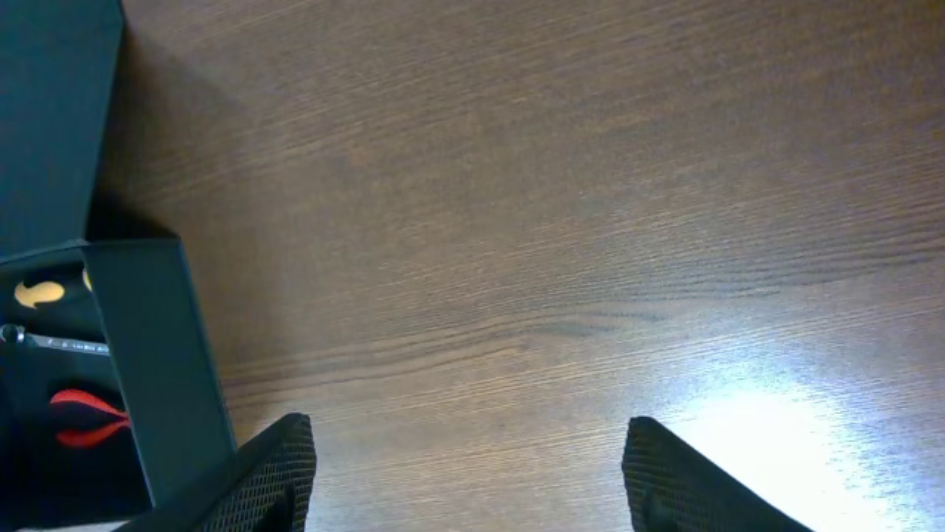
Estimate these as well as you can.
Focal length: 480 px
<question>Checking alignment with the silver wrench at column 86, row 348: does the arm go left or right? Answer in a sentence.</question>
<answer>With the gripper as reference, the silver wrench at column 86, row 348 sits to the left.</answer>
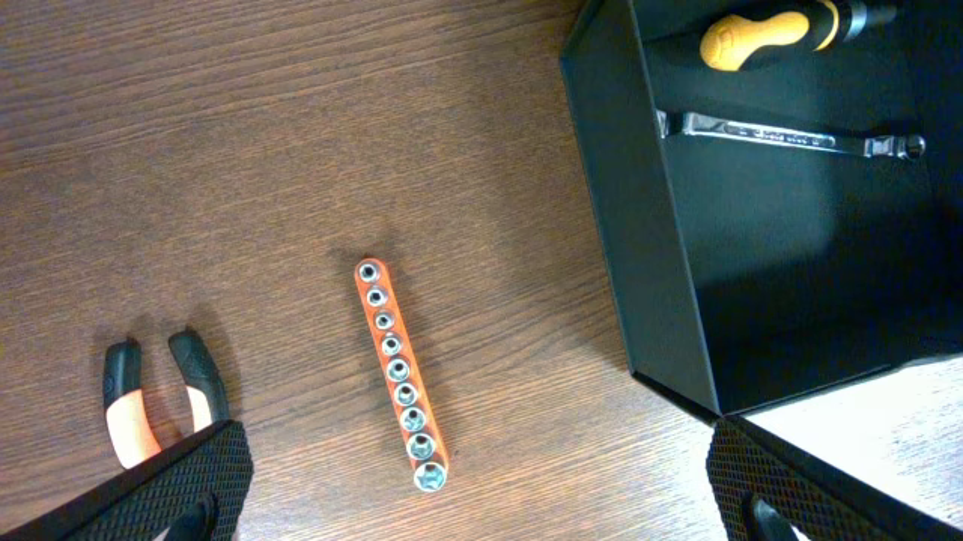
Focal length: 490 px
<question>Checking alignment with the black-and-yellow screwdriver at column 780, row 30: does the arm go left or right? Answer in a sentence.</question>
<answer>With the gripper as reference, the black-and-yellow screwdriver at column 780, row 30 sits to the right.</answer>
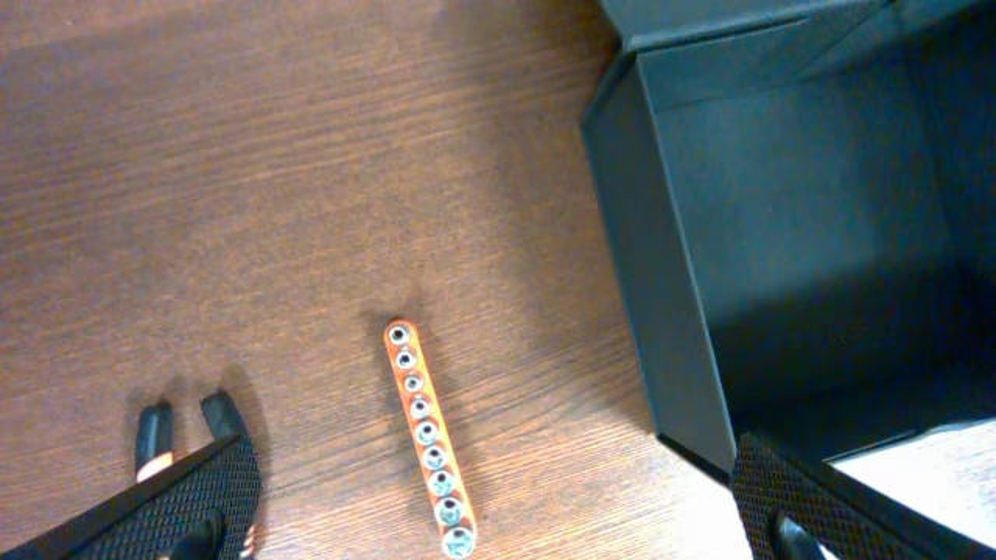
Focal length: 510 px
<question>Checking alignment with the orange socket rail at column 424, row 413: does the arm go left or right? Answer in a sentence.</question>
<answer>With the gripper as reference, the orange socket rail at column 424, row 413 sits to the left.</answer>
